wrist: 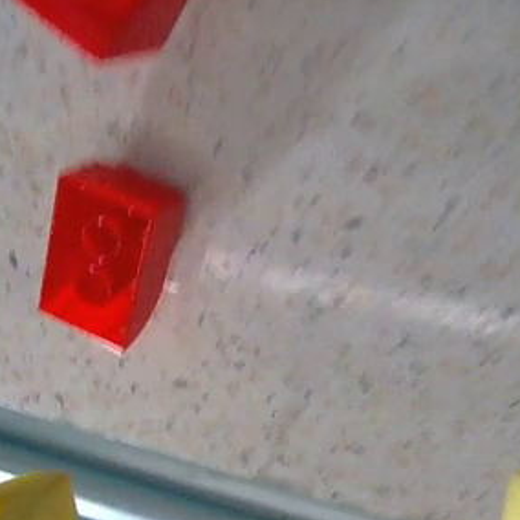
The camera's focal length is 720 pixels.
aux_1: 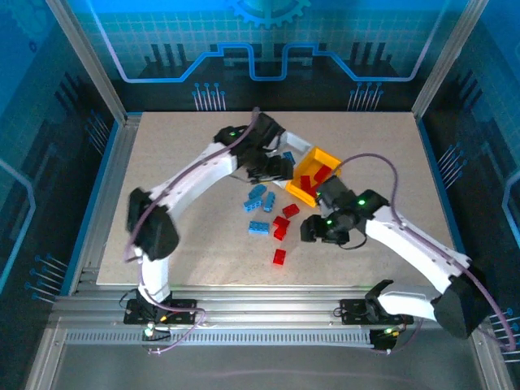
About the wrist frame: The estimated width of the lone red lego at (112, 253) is 3.5 cm.
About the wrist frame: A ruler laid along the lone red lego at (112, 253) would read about 5.1 cm.
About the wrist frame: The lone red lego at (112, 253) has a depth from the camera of 20.7 cm.
